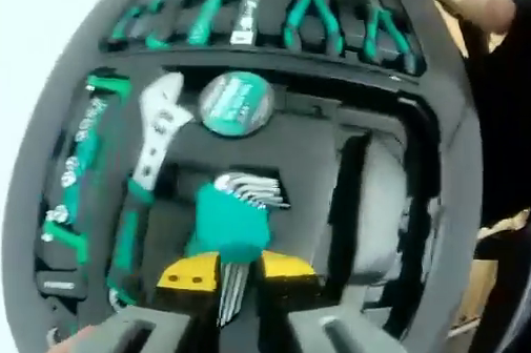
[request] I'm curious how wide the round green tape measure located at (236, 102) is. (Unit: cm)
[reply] 5.5 cm
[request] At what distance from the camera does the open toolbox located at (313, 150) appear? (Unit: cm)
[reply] 14.1 cm
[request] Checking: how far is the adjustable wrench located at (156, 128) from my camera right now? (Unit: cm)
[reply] 16.6 cm
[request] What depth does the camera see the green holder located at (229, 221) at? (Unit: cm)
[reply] 13.9 cm
